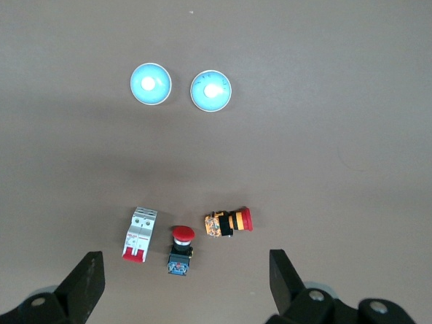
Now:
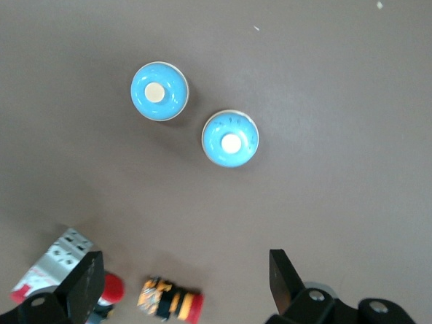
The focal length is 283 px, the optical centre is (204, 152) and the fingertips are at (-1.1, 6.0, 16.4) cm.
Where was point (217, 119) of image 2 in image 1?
[195, 81]
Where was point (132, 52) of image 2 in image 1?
[121, 68]
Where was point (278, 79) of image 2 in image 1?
[222, 37]
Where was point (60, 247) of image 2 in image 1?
[137, 216]
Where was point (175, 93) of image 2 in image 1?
[160, 79]
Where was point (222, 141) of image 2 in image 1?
[205, 92]
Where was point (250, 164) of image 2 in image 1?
[232, 101]
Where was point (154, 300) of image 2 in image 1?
[216, 224]
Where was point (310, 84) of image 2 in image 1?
[244, 29]
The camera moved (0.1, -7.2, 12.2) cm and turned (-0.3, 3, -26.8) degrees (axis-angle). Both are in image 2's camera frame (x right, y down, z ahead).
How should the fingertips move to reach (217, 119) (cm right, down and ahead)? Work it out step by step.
In image 1: (195, 81)
Lens distortion: small
Corrected for the turn = (195, 81) rotated by (0.3, -3, 26.8) degrees = (214, 80)
Shift in y = 80 - 119 = -39 px
Pixels from centre = 80 - 152 = -72 px
Depth = (focal length × move down - pixels from centre × move ahead) / shift = (283 × (-7.2) - (-72) × 12.2) / (-39) = (-2037.6 - (-878.4)) / (-39) = -1159.2 / (-39) = 29.7 cm
Right of the camera = (x - centre x) × depth / focal length = (217 - 204) × 29.7 / 283 = 1.4 cm
Down from the camera = (y - centre y) × depth / focal length = (119 - 152) × 29.7 / 283 = -3.5 cm
Offset = (right, down, depth) - fingertips = (1.4, -3.5, 29.7) - (-1.1, 6.0, 16.4) = (2.5, -9.5, 13.3) cm
Between the fingers? no
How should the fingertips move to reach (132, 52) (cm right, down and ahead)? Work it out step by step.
In image 1: (121, 68)
Lens distortion: small
Corrected for the turn = (121, 68) rotated by (0.3, -3, 26.8) degrees = (153, 33)
Shift in x = 153 - 132 = 21 px
Pixels from centre = 153 - 204 = -51 px
Depth = (focal length × move right - pixels from centre × move ahead) / shift = (283 × 0.1 - (-51) × 12.2) / 21 = (28.3 - (-622.2)) / 21 = 650.5 / 21 = 31.0 cm
Right of the camera = (x - centre x) × depth / focal length = (132 - 204) × 31.0 / 283 = -7.9 cm
Down from the camera = (y - centre y) × depth / focal length = (52 - 152) × 31.0 / 283 = -11.0 cm
Offset = (right, down, depth) - fingertips = (-7.9, -11.0, 31.0) - (-1.1, 6.0, 16.4) = (-6.8, -17.0, 14.6) cm
Between the fingers? no
